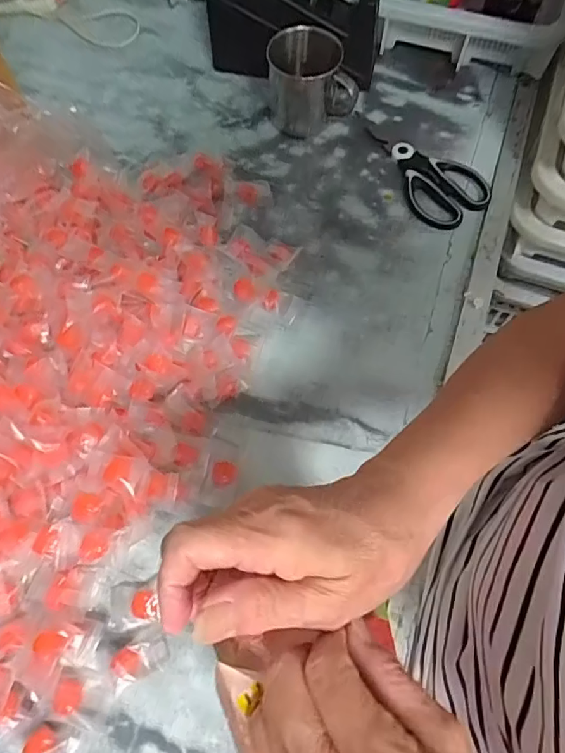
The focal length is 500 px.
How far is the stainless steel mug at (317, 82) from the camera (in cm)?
56.9
